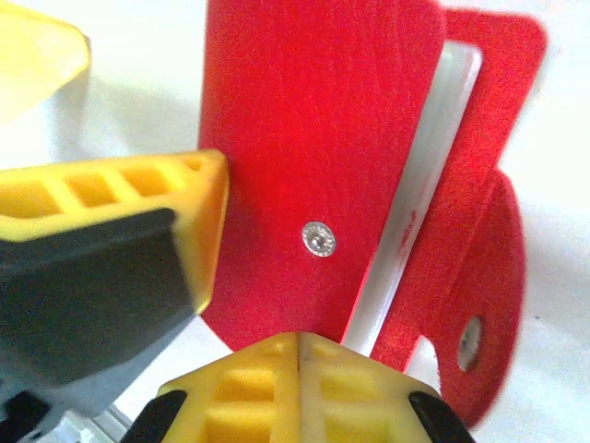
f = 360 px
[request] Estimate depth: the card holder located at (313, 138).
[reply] ~9.5 cm
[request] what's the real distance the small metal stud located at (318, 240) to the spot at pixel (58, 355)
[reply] ~6.6 cm
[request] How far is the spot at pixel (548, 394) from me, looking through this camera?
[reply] ~9.2 cm
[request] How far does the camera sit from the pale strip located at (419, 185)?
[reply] ~8.8 cm
